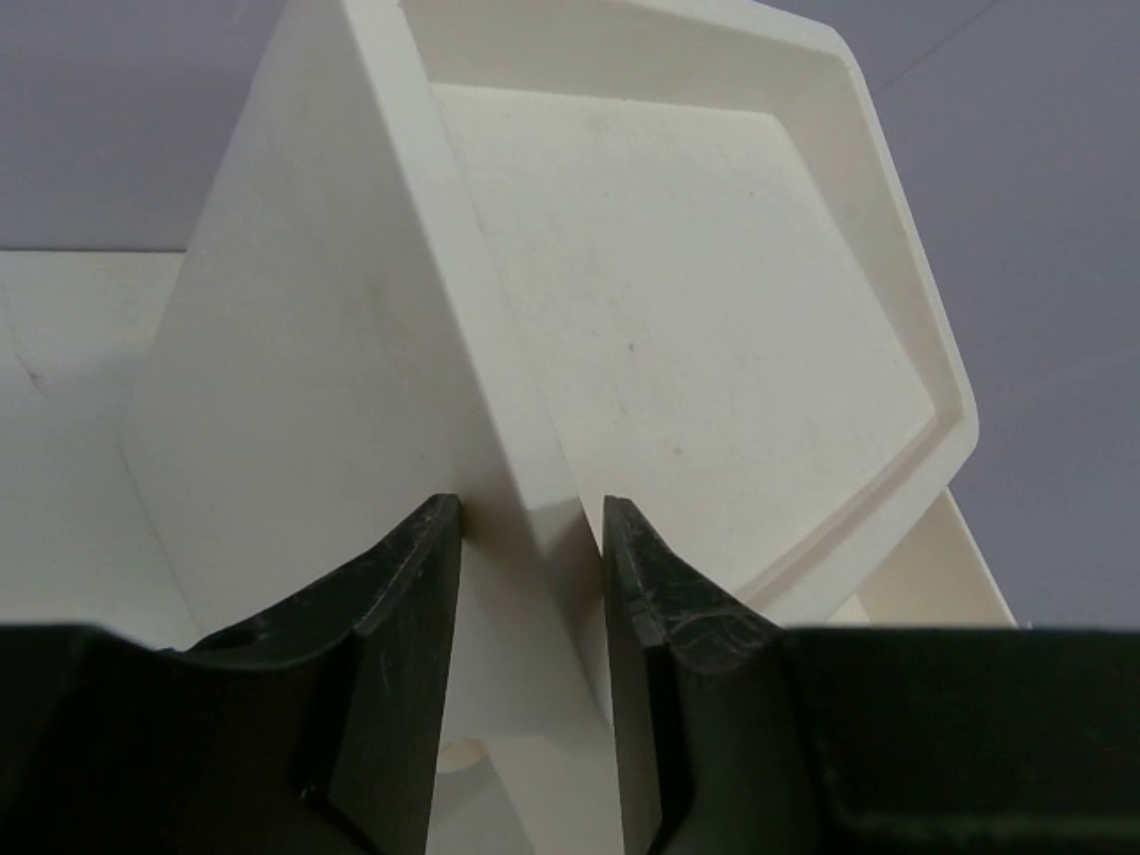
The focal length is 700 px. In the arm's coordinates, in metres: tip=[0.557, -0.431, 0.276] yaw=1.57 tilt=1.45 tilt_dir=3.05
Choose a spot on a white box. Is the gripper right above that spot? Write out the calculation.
White box: at (321, 355)
Where the gripper would land: (531, 512)
Offset right in the image ≈ -0.042 m
Offset up in the image ≈ 0.042 m
Image right, in the arm's axes = (cos(yaw), sin(yaw)) = (cos(1.57), sin(1.57)) = (0.001, 1.000)
Image up, in the arm's axes = (-sin(yaw), cos(yaw)) = (-1.000, 0.001)
Move = offset right · image right + offset up · image up = -0.042 · (0.001, 1.000) + 0.042 · (-1.000, 0.001) = (-0.042, -0.042) m
Target = tip + move = (0.557, -0.431) + (-0.042, -0.042) = (0.515, -0.473) m
Length of the move = √((-0.042)² + (-0.042)²) = 0.059 m
Lined up (within 0.02 m)? 0.059 ≥ 0.02, so no
